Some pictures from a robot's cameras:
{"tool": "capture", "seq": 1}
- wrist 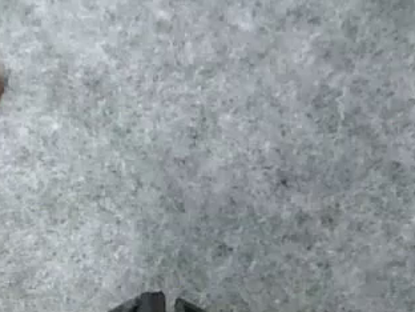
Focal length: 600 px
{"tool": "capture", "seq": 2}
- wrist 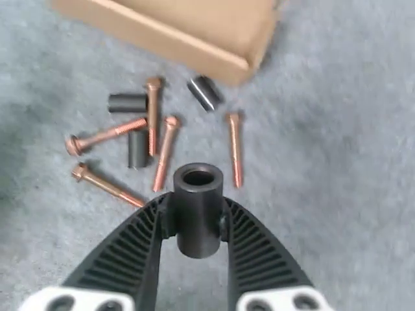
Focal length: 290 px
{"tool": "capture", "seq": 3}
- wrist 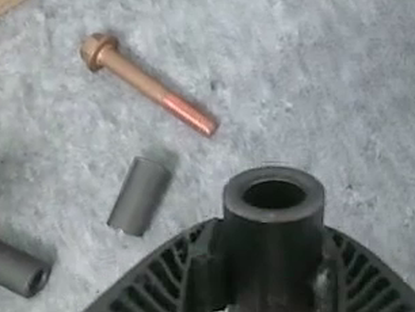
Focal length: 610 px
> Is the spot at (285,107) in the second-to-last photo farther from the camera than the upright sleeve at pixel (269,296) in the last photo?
yes
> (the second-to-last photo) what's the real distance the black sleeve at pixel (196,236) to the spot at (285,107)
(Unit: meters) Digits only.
0.212
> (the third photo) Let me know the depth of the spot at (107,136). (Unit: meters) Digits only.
0.312
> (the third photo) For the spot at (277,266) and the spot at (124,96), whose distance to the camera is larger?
spot at (124,96)
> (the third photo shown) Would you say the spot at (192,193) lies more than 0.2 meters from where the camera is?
yes
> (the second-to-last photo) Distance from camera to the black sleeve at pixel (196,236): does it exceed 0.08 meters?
yes
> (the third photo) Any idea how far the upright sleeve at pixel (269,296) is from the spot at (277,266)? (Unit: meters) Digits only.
0.008
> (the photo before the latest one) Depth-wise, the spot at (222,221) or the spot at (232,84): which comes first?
spot at (222,221)
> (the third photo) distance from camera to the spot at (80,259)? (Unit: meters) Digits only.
0.306
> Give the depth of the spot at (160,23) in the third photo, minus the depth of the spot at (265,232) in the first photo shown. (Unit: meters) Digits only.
0.180
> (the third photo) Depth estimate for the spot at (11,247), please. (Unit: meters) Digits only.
0.305
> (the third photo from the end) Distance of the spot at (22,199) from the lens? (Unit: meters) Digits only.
0.142
